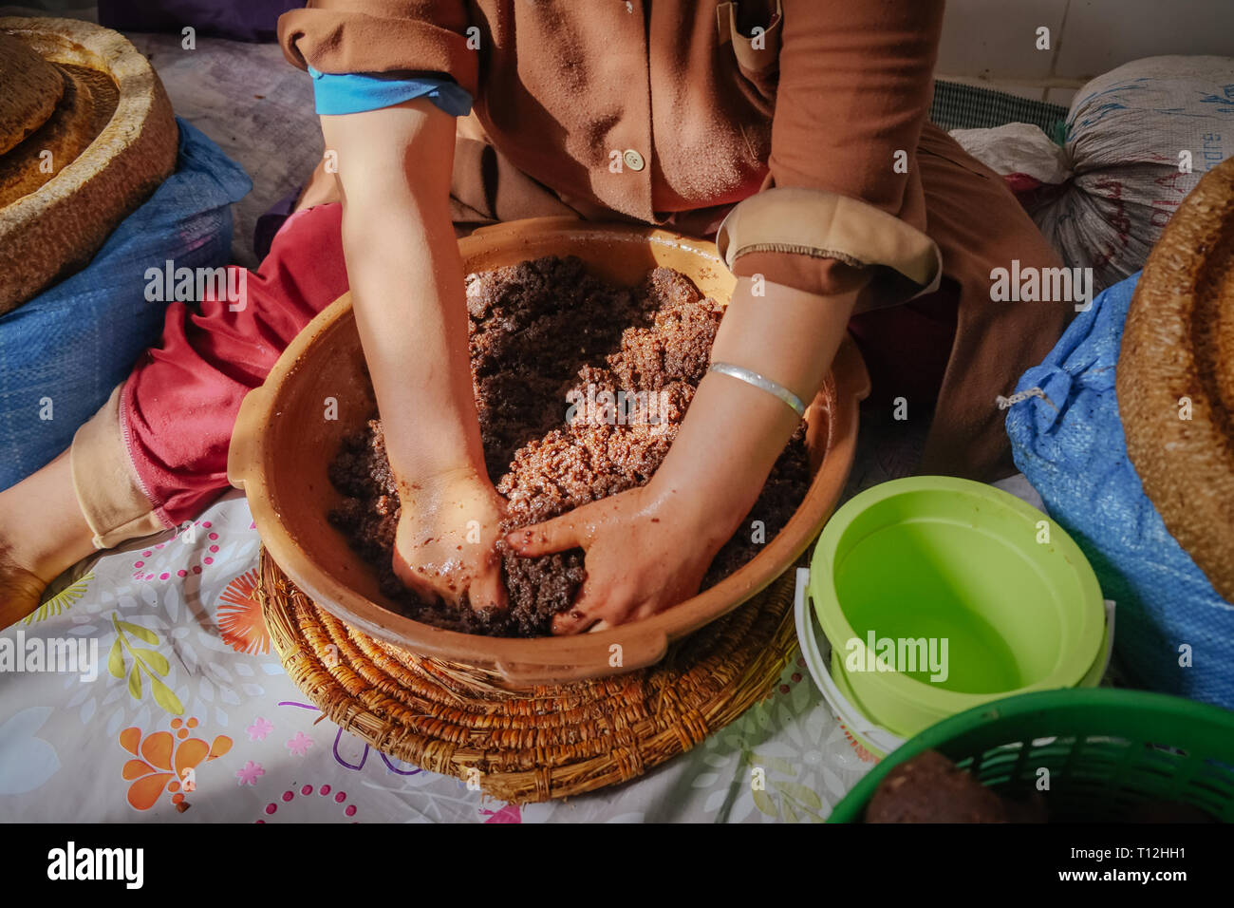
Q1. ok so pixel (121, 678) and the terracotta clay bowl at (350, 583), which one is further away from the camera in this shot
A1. Pixel (121, 678) is the farther one.

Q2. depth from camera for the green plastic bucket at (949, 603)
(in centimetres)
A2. Approximately 78 centimetres.

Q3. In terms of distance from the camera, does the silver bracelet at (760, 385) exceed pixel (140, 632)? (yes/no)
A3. No.

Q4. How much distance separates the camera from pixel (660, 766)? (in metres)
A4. 0.75 metres from the camera.

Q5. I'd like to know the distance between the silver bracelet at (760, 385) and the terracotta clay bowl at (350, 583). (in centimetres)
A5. Best guess: 30 centimetres.

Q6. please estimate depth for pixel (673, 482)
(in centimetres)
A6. The depth is 68 centimetres.

